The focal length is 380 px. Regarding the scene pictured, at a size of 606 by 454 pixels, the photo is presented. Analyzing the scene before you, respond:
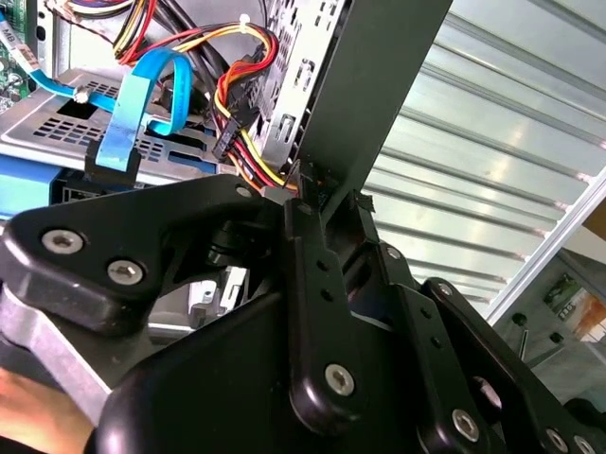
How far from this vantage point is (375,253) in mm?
125

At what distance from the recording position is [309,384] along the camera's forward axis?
62 millimetres

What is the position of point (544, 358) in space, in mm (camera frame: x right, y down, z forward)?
(1357, 749, 2066)

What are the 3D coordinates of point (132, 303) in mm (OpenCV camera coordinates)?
(-29, 14, 64)

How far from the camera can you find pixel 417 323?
91 millimetres

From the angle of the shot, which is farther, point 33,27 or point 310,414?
point 33,27

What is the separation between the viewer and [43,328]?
64mm

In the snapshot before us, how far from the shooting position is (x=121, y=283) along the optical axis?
0.07 metres

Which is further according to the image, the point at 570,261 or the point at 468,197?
the point at 570,261

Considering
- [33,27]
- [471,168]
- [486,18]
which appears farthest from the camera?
[471,168]

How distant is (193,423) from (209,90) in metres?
0.21

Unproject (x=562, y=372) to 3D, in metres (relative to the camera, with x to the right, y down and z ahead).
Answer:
(1.514, 0.854, 2.146)

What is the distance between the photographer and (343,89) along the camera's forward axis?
0.480ft

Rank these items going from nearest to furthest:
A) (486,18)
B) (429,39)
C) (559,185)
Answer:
1. (429,39)
2. (486,18)
3. (559,185)

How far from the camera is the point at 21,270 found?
61 mm

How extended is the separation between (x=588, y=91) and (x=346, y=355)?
43.5 centimetres

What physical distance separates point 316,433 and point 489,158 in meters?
0.40

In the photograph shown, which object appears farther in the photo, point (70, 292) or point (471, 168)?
point (471, 168)

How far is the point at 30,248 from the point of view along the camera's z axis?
0.205ft

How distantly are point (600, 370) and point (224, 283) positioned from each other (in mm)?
2811

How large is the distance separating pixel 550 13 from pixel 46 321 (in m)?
0.41

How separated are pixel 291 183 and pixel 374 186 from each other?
9.66 inches

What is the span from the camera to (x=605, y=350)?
1948 millimetres
